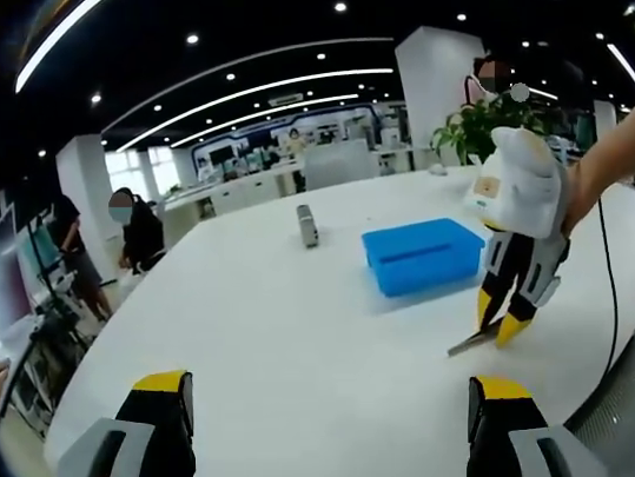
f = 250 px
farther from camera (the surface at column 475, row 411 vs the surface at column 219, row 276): the surface at column 219, row 276
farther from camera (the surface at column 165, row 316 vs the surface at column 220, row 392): the surface at column 165, row 316
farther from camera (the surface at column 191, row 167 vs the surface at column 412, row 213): the surface at column 191, row 167
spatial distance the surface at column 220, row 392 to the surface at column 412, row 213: 57.4 centimetres
